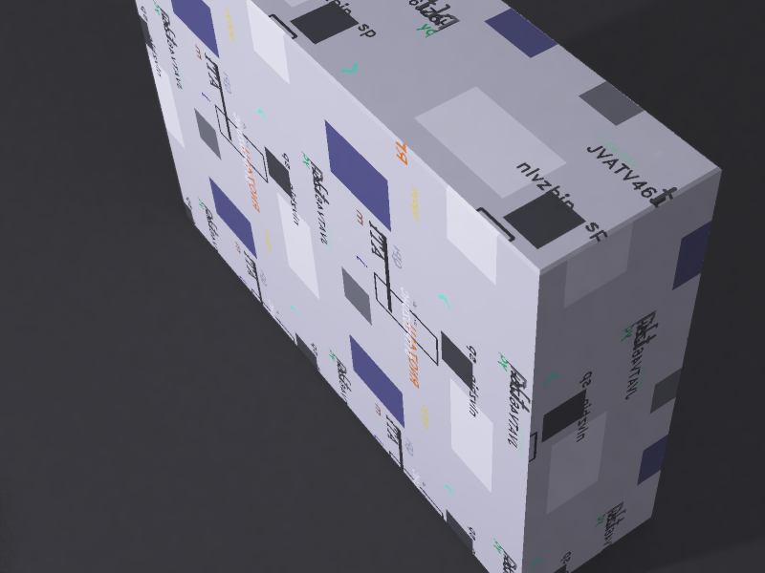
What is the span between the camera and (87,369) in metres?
0.476

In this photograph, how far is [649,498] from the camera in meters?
0.410

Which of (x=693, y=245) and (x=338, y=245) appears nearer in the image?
(x=693, y=245)

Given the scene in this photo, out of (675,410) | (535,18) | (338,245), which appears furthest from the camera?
(535,18)

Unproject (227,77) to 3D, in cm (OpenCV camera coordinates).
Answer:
(-4.8, -6.5, 40.0)

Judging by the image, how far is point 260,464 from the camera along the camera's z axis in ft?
1.457

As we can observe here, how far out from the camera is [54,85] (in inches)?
22.99

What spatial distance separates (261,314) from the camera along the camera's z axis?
488mm

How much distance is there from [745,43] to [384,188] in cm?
30.4

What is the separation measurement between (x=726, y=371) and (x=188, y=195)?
21.5 cm

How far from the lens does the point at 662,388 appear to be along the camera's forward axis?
36.2 centimetres

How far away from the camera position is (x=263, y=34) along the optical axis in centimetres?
35.6

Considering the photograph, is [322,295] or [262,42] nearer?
[262,42]

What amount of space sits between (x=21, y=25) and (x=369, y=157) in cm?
34.1

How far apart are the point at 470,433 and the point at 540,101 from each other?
100 millimetres

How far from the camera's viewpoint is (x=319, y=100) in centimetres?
34.4

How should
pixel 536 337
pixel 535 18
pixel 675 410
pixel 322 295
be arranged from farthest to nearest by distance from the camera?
pixel 535 18, pixel 675 410, pixel 322 295, pixel 536 337

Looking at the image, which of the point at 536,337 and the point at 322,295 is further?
the point at 322,295

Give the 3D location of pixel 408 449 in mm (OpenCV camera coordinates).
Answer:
(9, 53, 422)

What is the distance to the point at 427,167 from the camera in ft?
1.009

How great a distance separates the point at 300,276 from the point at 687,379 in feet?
0.470

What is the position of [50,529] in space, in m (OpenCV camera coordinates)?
(-0.111, 0.082, 0.432)

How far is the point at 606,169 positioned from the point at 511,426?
7.6 cm
